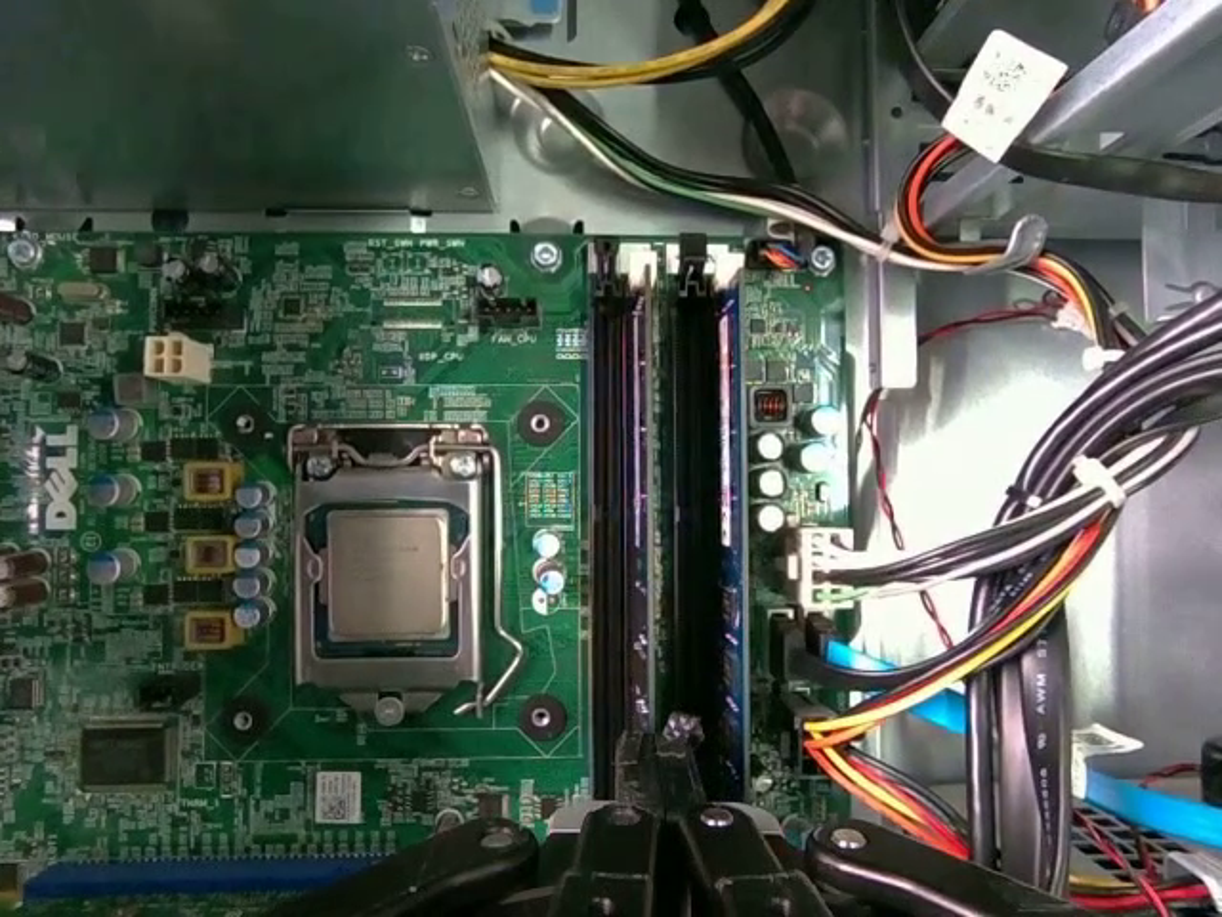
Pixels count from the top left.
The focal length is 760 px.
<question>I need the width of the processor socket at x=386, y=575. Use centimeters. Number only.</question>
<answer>2.9</answer>
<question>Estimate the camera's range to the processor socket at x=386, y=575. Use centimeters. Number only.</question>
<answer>18.7</answer>
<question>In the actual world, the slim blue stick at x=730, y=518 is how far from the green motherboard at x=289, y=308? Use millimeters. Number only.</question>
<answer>123</answer>
